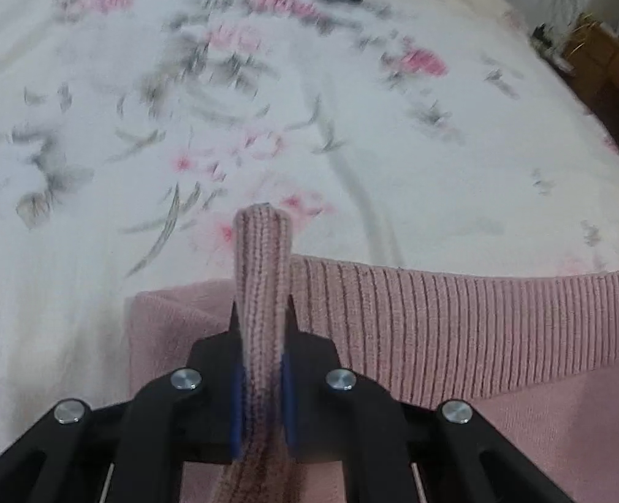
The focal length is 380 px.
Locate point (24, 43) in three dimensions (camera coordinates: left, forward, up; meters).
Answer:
(0.344, 0.311, 0.252)

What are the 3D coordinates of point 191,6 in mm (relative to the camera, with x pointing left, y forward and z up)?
(169, 459, 367)

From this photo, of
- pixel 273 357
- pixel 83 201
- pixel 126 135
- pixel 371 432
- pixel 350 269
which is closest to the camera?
pixel 371 432

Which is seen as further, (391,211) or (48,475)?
(391,211)

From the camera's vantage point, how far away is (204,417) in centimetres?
7.2

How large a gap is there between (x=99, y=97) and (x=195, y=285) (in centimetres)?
23.0

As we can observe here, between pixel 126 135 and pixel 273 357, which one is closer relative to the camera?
pixel 273 357

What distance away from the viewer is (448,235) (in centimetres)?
34.6

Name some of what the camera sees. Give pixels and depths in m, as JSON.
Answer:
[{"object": "floral bed", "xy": [76, 121], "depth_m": 0.284}]

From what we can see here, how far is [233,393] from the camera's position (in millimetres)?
79

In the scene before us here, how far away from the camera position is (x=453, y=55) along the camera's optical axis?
616mm

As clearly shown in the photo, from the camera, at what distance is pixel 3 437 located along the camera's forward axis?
13.6cm

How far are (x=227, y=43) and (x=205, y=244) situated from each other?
31.2 cm

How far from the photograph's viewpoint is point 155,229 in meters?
0.252

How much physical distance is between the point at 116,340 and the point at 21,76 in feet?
1.058

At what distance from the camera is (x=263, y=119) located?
36.1 cm

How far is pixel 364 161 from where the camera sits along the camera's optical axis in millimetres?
373

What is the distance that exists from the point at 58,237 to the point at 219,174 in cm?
14.0
